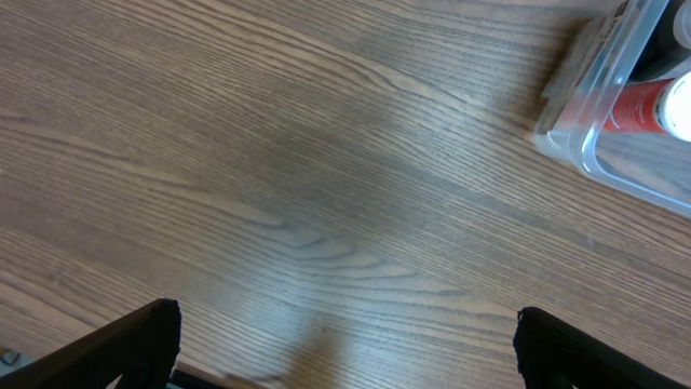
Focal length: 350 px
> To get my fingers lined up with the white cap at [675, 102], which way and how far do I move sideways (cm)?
About 15.2cm right, I think.
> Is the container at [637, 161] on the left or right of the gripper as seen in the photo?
Should be right.
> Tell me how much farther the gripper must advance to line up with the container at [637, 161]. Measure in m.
Looks like 0.207m.
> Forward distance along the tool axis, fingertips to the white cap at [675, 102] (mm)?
92mm.
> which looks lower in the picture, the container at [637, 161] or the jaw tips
In the picture, the jaw tips appear lower than the container at [637, 161].
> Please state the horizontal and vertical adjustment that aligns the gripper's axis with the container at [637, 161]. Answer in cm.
Move 24.7cm right and 3.1cm down.
